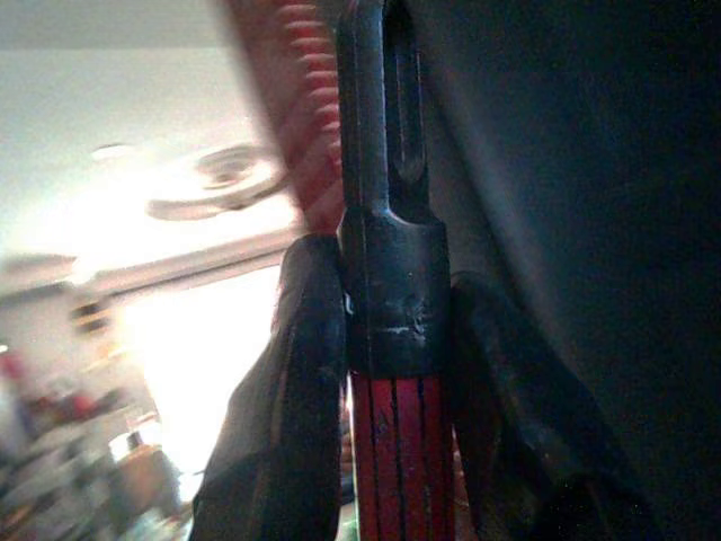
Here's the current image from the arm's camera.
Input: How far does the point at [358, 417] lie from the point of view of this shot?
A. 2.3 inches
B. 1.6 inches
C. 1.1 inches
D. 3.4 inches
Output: D
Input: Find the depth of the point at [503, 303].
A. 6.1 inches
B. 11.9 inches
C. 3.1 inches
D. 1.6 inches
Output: C
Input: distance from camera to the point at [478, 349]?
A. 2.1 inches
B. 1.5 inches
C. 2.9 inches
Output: C
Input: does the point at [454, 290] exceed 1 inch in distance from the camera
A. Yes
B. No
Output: A
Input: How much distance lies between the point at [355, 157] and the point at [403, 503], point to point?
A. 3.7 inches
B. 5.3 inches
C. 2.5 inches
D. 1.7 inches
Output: C
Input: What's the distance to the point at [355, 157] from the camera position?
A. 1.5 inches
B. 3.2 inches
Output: B
